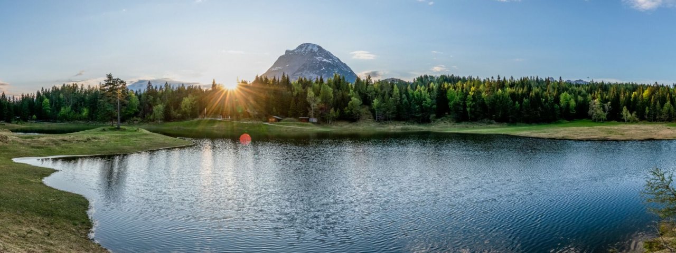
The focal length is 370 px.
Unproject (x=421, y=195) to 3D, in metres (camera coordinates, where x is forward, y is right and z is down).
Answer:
(34.53, 7.83, 6.49)

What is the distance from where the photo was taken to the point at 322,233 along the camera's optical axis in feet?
78.6

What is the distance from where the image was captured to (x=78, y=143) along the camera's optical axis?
2566 inches

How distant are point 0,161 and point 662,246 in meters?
58.3

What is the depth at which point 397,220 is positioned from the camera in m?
26.6

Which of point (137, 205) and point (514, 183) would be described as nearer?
point (137, 205)

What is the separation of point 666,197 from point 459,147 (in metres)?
56.4

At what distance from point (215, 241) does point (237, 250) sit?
2.01 metres

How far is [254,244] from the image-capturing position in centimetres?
2183

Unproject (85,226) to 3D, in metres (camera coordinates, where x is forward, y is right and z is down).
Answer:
(23.25, -15.98, 6.34)

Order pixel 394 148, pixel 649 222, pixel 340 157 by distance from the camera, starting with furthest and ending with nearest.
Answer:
1. pixel 394 148
2. pixel 340 157
3. pixel 649 222

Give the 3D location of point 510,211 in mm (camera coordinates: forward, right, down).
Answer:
(29109, 13721, 6766)

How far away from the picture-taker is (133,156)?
194ft

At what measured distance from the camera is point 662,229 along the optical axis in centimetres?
2366

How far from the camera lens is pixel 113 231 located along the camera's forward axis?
905 inches

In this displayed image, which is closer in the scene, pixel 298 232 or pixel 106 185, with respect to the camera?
pixel 298 232

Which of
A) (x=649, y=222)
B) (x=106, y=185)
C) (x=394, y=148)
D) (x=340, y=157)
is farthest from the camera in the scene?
(x=394, y=148)

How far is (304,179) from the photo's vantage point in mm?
42281

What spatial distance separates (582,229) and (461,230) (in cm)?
828

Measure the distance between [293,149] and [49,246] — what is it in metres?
58.1

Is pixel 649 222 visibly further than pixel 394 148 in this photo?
No

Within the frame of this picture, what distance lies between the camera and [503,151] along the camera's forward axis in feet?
236

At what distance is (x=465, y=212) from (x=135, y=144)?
66.1m
